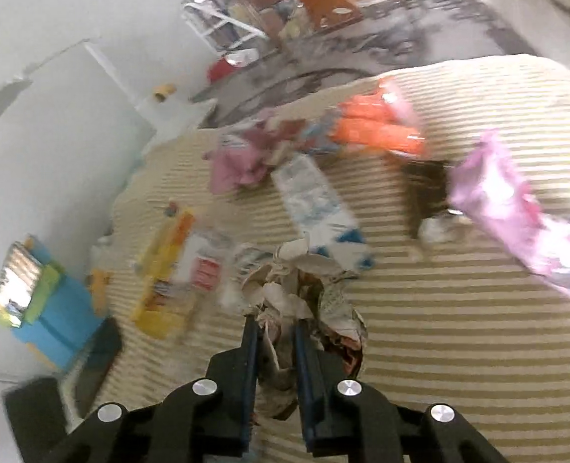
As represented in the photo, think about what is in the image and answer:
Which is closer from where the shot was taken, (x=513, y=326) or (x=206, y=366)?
(x=513, y=326)

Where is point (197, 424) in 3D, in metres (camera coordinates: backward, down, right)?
(-0.061, 0.046, -0.021)

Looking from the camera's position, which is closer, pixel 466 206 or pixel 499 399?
pixel 499 399

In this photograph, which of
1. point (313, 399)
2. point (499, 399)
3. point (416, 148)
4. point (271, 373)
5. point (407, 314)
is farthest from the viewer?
point (416, 148)

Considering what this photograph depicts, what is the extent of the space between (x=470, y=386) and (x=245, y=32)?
126.8 cm

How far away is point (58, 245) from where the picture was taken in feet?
1.750

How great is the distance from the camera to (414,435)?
0.059 m

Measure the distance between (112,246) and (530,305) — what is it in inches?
25.82

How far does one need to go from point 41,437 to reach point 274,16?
89.6 centimetres

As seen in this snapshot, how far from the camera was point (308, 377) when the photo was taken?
7.9cm

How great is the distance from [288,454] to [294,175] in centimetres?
22.5

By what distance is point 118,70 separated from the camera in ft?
1.949

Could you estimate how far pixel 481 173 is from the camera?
16.3 cm

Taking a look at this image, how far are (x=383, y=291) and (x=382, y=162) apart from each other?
0.136 meters

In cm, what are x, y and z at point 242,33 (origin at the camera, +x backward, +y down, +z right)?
(-102.1, -78.9, -15.7)

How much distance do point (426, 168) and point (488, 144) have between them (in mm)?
73

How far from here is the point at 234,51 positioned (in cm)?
106.5

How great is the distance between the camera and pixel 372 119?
0.809 ft

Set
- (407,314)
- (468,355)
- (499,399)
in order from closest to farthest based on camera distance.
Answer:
1. (499,399)
2. (468,355)
3. (407,314)

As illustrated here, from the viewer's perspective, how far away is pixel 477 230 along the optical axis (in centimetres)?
20.0

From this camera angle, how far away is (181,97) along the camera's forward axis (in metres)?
0.604

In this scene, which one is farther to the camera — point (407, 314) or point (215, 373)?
point (407, 314)

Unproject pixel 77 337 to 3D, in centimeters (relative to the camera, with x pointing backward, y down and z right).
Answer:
(-40.8, 17.4, -35.0)
